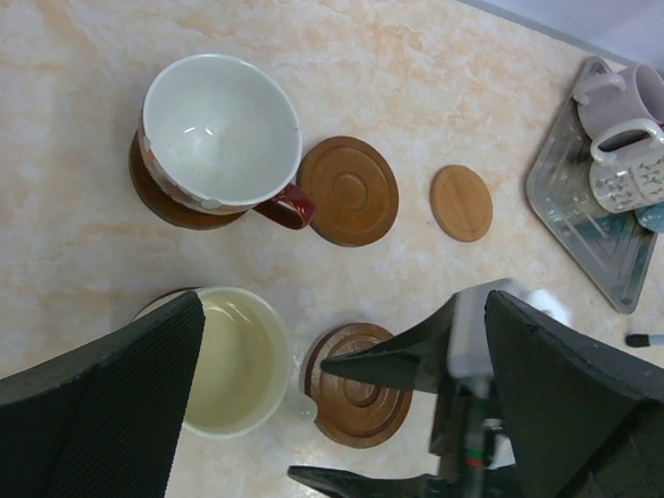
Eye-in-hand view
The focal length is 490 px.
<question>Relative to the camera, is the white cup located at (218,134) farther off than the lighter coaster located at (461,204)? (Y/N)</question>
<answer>N.</answer>
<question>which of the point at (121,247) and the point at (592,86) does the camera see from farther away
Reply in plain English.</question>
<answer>The point at (592,86) is further.</answer>
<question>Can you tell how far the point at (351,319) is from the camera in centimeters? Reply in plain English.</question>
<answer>45.8 cm from the camera.</answer>
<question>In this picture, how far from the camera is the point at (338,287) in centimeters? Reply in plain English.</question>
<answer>The point at (338,287) sits about 45.8 cm away.</answer>
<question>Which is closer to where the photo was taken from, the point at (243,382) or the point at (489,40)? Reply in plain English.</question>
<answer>The point at (243,382) is closer.</answer>
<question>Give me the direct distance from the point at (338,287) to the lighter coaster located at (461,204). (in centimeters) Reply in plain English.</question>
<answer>That's roughly 18.8 cm.</answer>
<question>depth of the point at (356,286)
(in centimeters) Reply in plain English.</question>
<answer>Somewhere near 46.8 cm.</answer>
